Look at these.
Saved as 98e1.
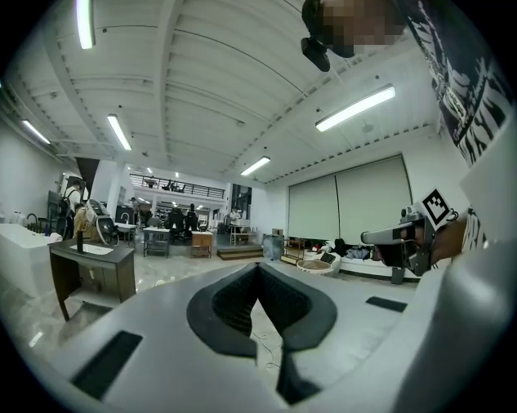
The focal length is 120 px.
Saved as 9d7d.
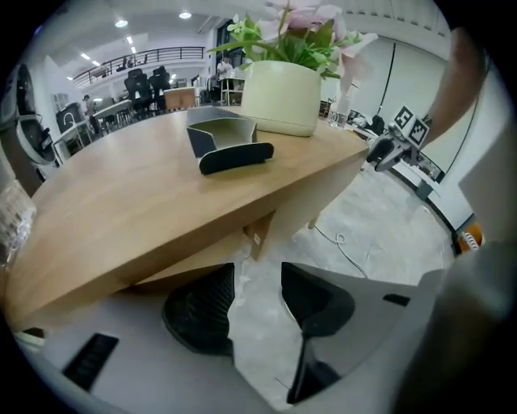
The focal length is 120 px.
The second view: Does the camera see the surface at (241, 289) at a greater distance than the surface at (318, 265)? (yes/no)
No
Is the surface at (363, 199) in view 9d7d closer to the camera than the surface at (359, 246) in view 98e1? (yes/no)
Yes
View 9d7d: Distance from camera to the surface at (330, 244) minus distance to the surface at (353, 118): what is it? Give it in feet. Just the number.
-4.6
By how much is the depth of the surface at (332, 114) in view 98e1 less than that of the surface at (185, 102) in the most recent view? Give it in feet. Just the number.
1.5
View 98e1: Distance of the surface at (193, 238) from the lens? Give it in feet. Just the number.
10.8
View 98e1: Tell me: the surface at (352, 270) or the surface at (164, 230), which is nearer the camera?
surface at (352, 270)
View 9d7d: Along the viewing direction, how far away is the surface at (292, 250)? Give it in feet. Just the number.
1.7
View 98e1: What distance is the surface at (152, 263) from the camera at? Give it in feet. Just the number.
7.4
